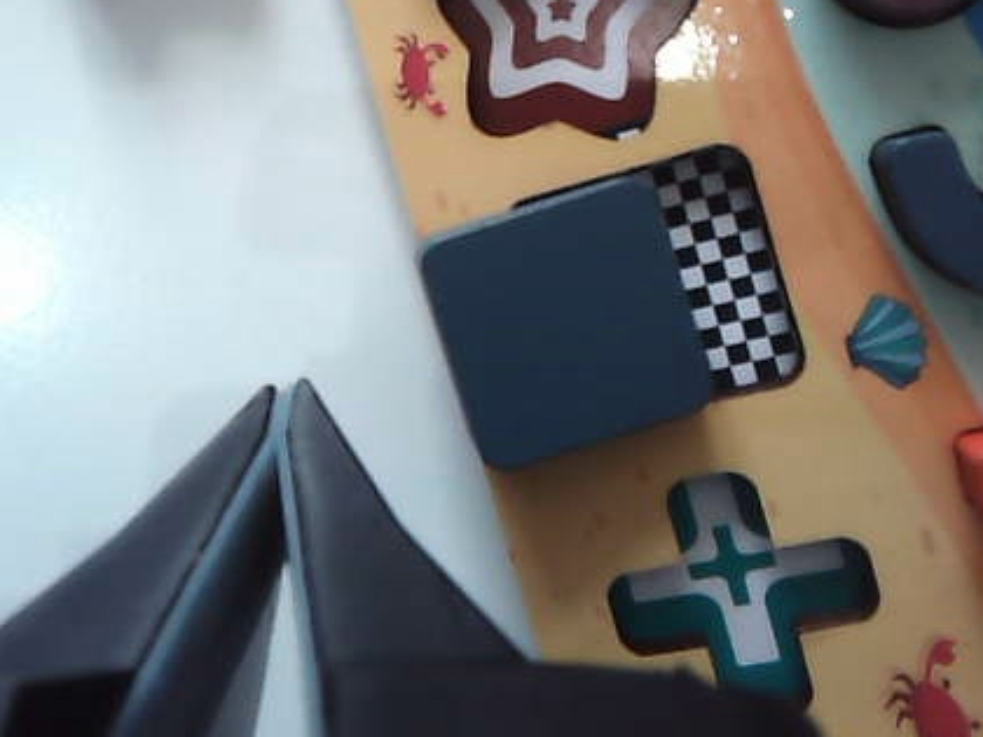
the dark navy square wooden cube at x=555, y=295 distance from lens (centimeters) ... 14.1
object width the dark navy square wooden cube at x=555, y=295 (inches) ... 1.3
